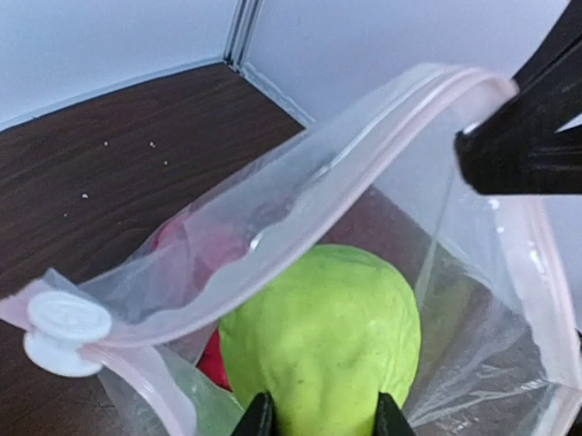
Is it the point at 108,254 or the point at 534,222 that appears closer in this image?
the point at 534,222

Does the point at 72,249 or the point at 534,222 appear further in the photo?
the point at 72,249

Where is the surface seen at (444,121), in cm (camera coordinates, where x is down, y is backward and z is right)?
(-2.3, -8.4, 3.6)

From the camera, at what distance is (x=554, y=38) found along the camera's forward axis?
0.073 meters

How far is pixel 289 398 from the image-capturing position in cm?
8.0

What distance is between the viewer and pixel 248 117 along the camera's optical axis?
54.6cm

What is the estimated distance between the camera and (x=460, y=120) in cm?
8.2

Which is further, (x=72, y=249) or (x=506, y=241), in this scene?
(x=72, y=249)

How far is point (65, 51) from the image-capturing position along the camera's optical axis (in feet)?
1.374

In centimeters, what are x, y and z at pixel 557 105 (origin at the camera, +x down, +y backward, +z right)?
(-2.4, -6.7, 5.7)

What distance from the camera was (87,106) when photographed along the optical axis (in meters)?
0.465

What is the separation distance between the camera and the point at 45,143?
0.405 m

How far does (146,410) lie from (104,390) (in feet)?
0.127

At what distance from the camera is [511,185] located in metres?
0.083

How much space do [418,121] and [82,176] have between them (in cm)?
41.7

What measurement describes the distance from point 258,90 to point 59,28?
1.064 ft

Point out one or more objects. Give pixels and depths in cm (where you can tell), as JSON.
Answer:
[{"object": "pale zipper strip", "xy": [338, 194]}, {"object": "pear", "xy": [326, 337], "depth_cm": 9.0}]

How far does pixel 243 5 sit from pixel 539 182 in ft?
2.073
